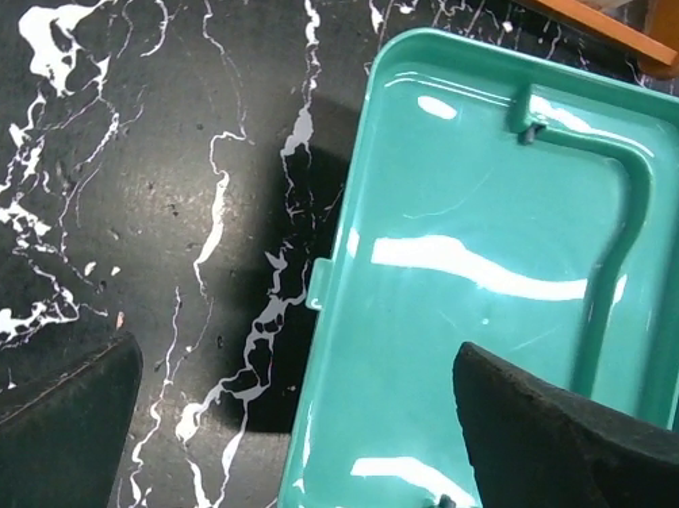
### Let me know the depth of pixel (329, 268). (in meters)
0.214 meters

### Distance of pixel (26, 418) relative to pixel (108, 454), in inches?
1.6 inches

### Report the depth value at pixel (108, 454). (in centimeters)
12.0 centimeters

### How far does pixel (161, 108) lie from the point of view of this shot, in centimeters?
25.7 centimeters

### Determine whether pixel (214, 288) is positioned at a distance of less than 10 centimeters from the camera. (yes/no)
no

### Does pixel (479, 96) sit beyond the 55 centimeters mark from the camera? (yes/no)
no

